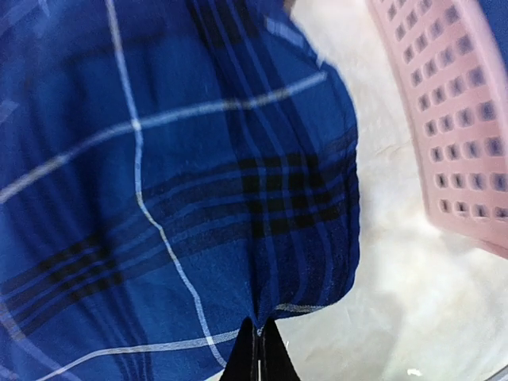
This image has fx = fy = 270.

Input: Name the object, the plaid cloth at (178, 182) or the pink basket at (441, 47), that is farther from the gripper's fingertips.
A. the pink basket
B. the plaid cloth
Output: A. the pink basket
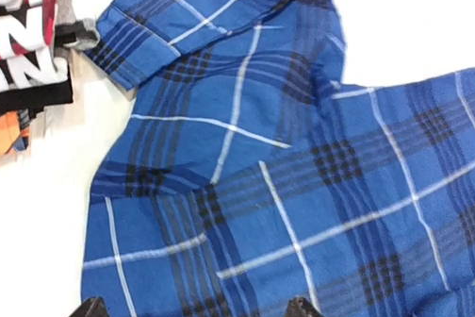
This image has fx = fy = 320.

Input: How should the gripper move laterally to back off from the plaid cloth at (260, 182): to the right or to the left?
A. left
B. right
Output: A. left
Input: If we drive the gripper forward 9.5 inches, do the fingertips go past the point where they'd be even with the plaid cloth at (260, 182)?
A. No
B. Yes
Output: B. Yes
